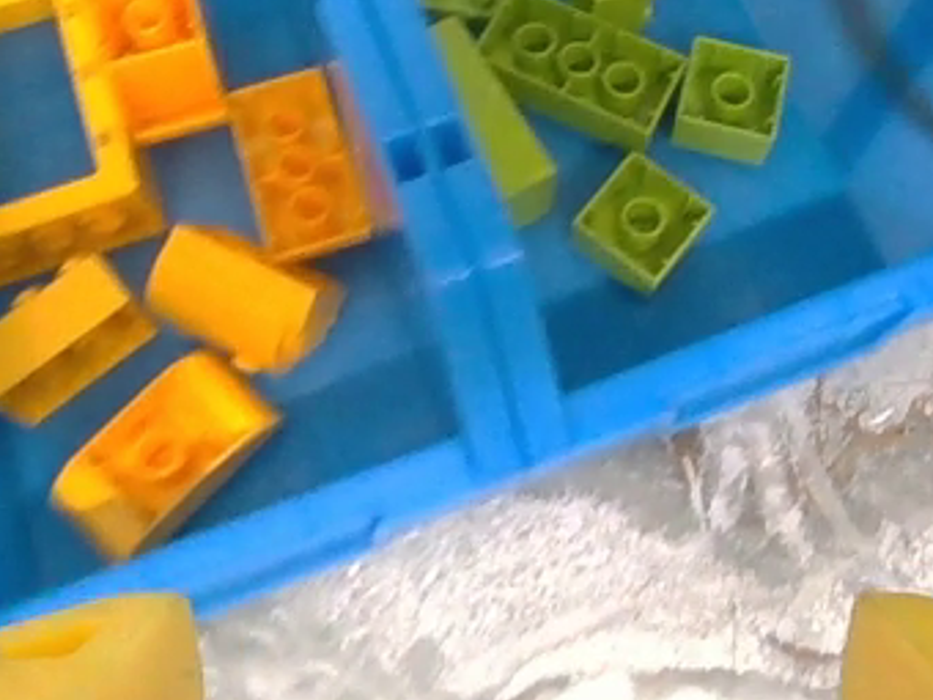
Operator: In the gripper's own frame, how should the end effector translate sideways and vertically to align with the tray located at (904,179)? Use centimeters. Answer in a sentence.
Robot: Aligning the claw with the tray located at (904,179) in the gripper's own frame takes 11.7 cm right and 5.0 cm down.
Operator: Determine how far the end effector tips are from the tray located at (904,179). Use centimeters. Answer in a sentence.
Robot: Distance from the claw tips to the tray located at (904,179) is estimated at 26.9 cm.
